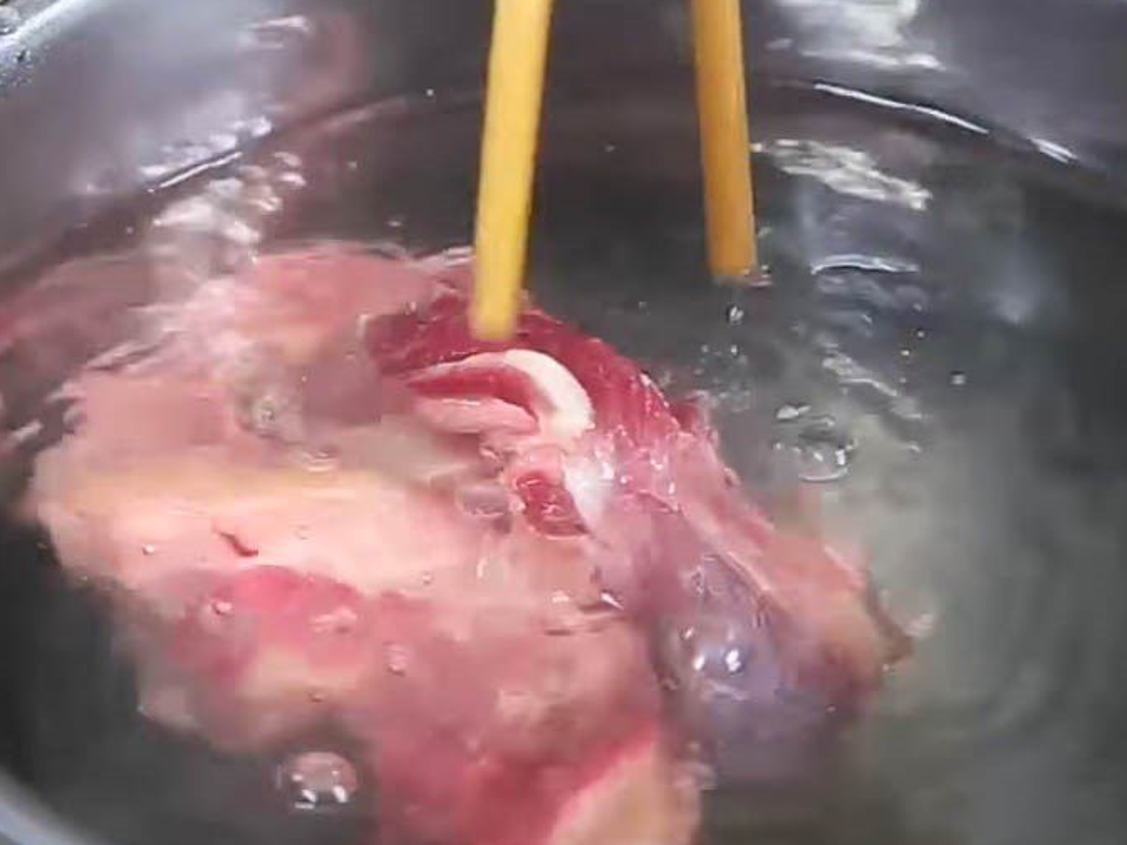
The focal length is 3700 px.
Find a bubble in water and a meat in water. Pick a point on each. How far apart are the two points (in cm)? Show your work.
Bubble in water: at (317, 782), depth ~ 56.9 cm
Meat in water: at (455, 587), depth ~ 59.5 cm
Offset in the image plane ~ 3.5 cm
Depth offset = 59.5 - 56.9 = 2.6 cm
Straight-line distance = sqrt(offset in the image plane**2 + depth offset**2) = sqrt(3.5**2 + 2.6**2) = 4.4 cm
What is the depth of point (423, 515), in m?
0.60
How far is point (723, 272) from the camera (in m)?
0.68
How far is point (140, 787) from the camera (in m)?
0.57
